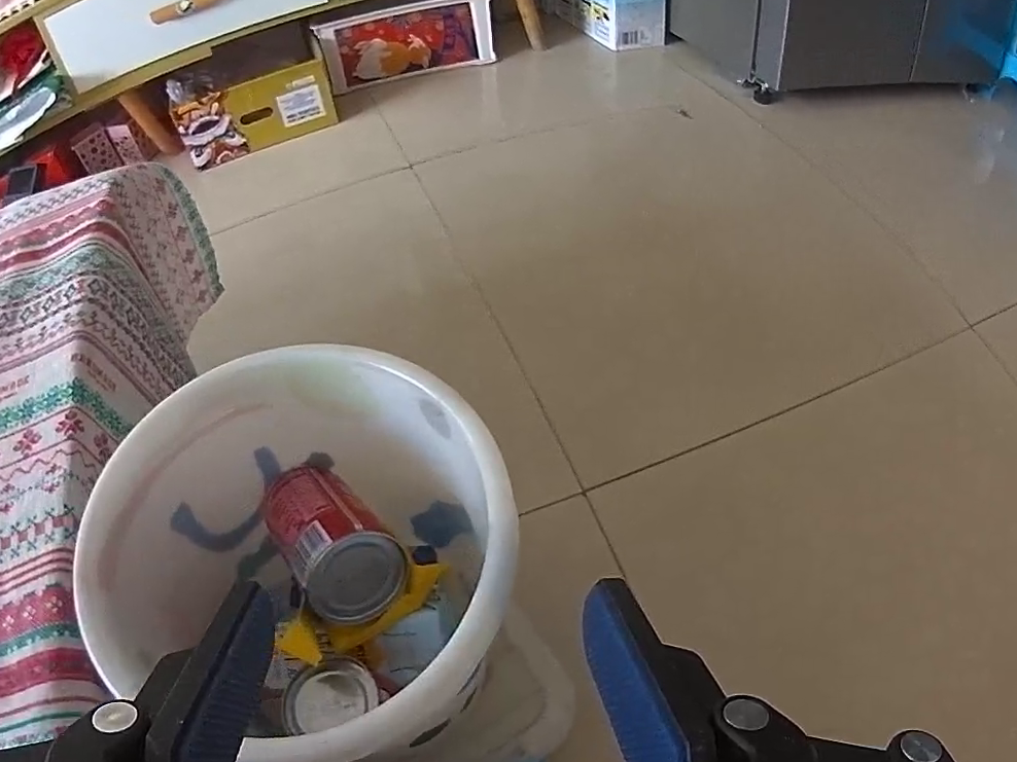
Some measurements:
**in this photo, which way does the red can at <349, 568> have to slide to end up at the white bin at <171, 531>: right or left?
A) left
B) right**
A

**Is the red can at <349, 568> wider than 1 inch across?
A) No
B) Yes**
B

